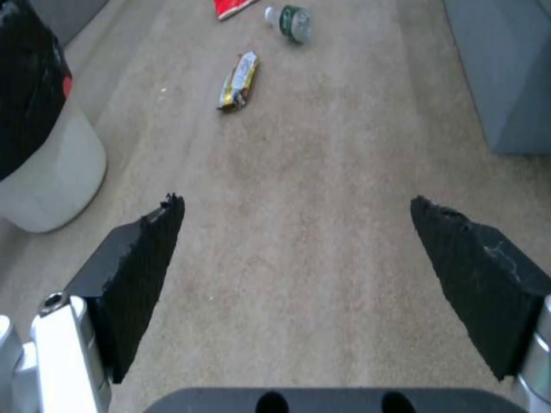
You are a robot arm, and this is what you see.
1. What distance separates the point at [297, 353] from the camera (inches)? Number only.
15.0
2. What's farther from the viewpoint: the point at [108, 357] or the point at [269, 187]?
point at [269, 187]
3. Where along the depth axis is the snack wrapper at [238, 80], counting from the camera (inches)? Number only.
26.1
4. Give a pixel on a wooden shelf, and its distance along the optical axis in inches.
not found
